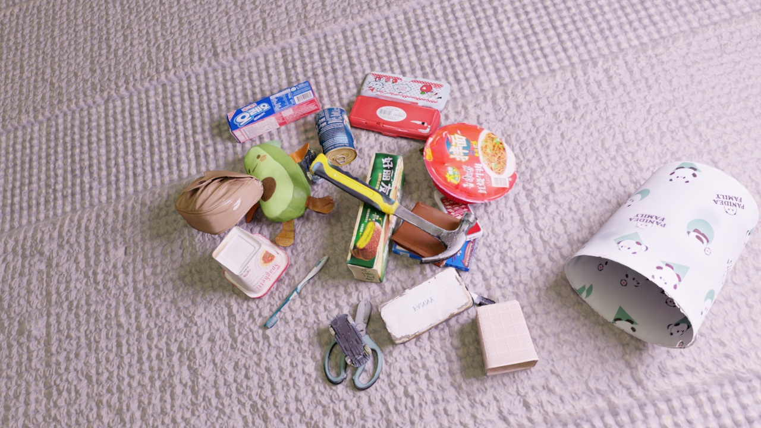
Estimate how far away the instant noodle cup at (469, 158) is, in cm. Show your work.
Edge pixels: (423, 160), (515, 160)
Actual size ≈ 18.7 cm
Size in the image = 515 - 423 = 92 px
Focal length ≈ 550 px
Depth = focal length · actual size / size in the image = 550 · 18.7 / 92 = 111.8 cm
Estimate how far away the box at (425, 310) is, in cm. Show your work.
Edge pixels: (385, 327), (465, 284)
Actual size ≈ 17.0 cm
Size in the image = √((465 - 385)² + (327 - 284)²) = 91 px
Depth = focal length · actual size / size in the image = 550 · 17.0 / 91 = 102.7 cm
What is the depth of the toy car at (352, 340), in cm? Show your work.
Edge pixels: (335, 316), (364, 364)
Actual size ≈ 10.6 cm
Size in the image = √((364 - 335)² + (364 - 316)²) = 56 px
Depth = focal length · actual size / size in the image = 550 · 10.6 / 56 = 104.1 cm
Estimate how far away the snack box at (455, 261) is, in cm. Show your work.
Edge pixels: (393, 252), (483, 230)
Actual size ≈ 18.6 cm
Size in the image = √((483 - 393)² + (252 - 230)²) = 93 px
Depth = focal length · actual size / size in the image = 550 · 18.6 / 93 = 110.0 cm
